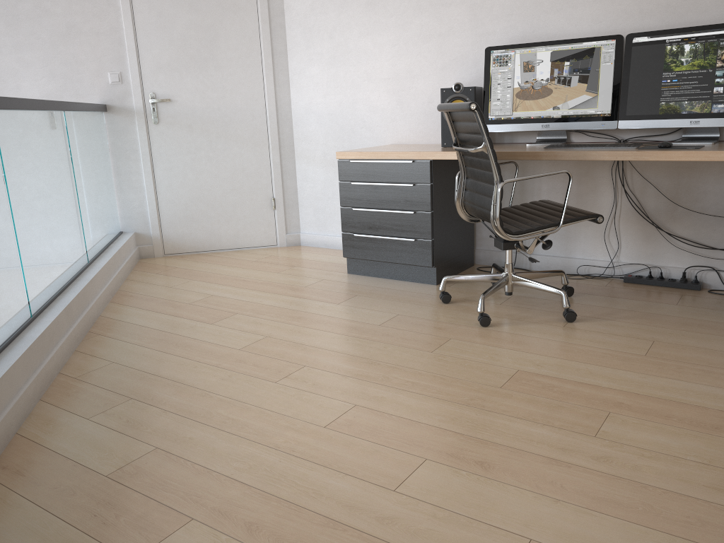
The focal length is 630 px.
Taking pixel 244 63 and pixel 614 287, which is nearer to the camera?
pixel 614 287

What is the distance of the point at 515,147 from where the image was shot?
333 cm

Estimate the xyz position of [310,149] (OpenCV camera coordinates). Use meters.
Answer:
(-0.37, -0.88, 4.53)

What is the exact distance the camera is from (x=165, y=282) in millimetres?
3895

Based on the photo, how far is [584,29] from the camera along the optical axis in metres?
3.31

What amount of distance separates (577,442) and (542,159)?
5.11 ft

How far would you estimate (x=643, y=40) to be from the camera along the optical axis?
121 inches

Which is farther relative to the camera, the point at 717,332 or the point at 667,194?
the point at 667,194

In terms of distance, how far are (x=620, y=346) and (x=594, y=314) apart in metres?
0.40

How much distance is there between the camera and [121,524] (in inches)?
62.4

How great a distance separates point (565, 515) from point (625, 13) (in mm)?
2653

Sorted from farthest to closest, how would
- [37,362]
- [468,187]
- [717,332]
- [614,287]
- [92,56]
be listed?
[92,56] → [614,287] → [468,187] → [717,332] → [37,362]

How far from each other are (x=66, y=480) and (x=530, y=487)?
130 centimetres

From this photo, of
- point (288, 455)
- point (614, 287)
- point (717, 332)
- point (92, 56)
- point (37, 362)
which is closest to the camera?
point (288, 455)

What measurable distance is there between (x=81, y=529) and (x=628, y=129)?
3061 millimetres

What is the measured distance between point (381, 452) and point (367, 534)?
1.21ft

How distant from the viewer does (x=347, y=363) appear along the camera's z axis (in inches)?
99.3

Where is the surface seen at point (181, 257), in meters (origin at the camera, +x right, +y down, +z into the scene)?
(-1.31, -0.10, 4.56)

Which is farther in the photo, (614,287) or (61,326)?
(614,287)

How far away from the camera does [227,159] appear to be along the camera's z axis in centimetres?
454

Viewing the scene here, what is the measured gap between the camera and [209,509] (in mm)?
1626

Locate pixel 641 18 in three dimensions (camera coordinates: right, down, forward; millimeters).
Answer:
(1402, -1271, 3144)

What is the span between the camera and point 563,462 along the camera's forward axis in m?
1.76
